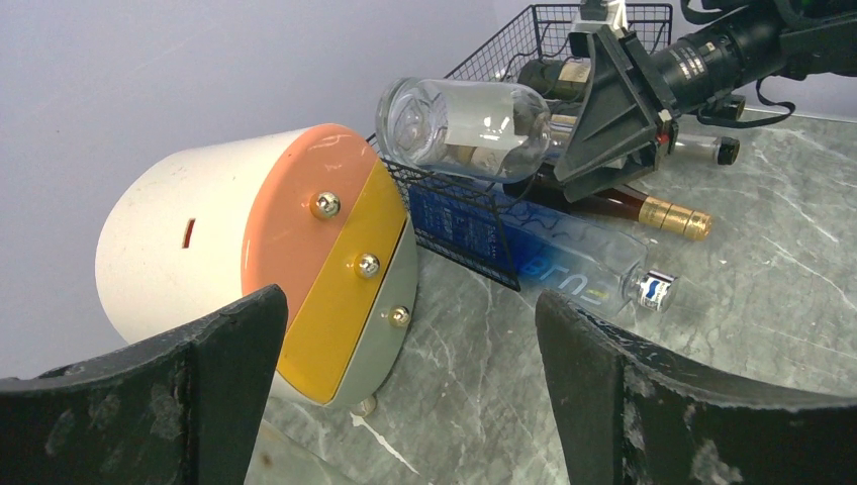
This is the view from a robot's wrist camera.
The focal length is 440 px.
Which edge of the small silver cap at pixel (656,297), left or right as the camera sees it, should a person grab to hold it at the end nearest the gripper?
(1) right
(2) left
2
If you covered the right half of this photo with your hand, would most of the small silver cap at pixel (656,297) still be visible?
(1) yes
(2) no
2
